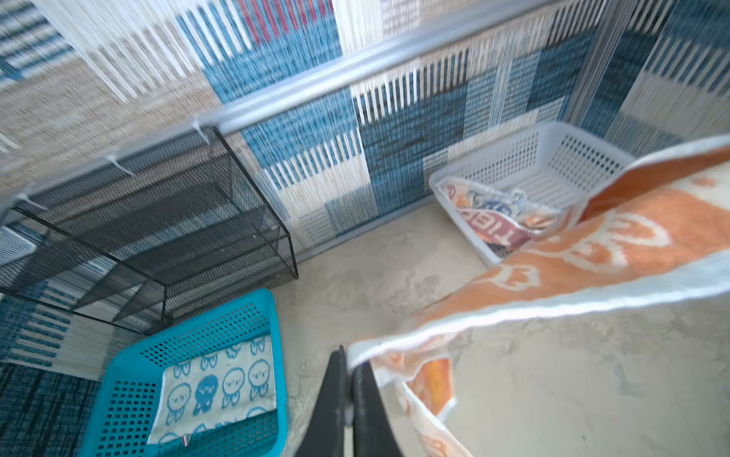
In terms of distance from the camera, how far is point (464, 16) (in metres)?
0.435

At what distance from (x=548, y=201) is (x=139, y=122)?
2.702 feet

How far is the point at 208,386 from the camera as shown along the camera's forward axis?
0.526 metres

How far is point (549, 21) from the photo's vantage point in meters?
0.518

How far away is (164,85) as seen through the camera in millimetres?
385

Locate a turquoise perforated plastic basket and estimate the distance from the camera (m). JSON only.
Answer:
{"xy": [205, 336], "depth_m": 0.546}

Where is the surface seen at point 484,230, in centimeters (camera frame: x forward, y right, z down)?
(55.7, 29.0, 1.9)

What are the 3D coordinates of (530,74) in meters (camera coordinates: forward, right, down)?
(0.586, 0.412, -0.314)

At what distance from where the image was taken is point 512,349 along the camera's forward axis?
44.6 cm

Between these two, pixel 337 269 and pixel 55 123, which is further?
pixel 337 269

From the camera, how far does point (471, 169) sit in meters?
0.614

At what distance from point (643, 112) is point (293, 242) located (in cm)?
85.1

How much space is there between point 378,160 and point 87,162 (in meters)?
0.532

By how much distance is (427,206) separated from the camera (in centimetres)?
68.6

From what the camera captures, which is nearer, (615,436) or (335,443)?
(335,443)

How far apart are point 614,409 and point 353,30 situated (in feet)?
2.201

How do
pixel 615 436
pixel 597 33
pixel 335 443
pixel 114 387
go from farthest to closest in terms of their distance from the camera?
1. pixel 597 33
2. pixel 114 387
3. pixel 615 436
4. pixel 335 443

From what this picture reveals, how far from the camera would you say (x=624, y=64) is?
0.557m
